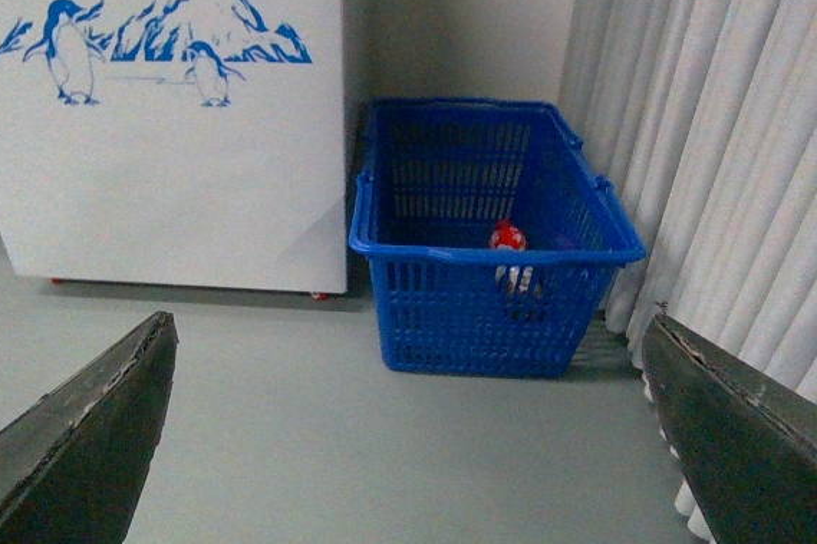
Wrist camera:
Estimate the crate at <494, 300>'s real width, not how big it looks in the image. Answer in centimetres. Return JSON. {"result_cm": 33.1}
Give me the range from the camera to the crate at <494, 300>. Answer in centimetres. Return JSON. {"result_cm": 72.4}
